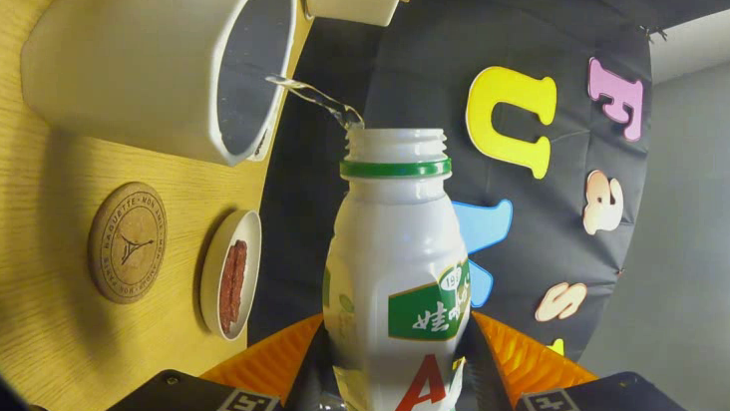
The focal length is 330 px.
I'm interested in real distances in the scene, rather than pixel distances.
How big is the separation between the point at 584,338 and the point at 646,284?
3.843 feet

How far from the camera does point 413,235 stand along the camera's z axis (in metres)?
0.100

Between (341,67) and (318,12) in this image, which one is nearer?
(318,12)

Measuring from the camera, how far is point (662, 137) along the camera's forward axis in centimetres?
180.3

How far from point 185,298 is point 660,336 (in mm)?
2538

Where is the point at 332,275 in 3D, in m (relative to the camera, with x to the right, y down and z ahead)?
(-0.012, 0.028, 0.112)

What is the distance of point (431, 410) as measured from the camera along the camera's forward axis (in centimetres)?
11.3

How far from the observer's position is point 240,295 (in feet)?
1.442

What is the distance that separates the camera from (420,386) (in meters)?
0.108

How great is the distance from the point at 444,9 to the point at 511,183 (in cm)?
68.3

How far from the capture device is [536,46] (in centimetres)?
91.7

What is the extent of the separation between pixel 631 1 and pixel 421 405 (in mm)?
1852

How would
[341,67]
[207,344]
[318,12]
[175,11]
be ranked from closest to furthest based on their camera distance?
[175,11] → [207,344] → [318,12] → [341,67]

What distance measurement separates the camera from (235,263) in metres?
0.417

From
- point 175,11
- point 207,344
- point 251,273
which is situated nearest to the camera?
point 175,11

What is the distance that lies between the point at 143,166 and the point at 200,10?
18.1cm

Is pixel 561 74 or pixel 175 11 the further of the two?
pixel 561 74

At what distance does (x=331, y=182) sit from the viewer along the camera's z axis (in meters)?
0.846

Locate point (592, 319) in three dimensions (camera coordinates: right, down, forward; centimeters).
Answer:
(94.4, 58.2, 106.4)

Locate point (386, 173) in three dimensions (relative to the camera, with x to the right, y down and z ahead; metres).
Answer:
(0.006, -0.011, 0.099)

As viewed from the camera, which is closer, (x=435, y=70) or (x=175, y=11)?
(x=175, y=11)

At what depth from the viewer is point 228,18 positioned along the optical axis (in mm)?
73

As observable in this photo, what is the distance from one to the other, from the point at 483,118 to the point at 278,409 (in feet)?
3.214
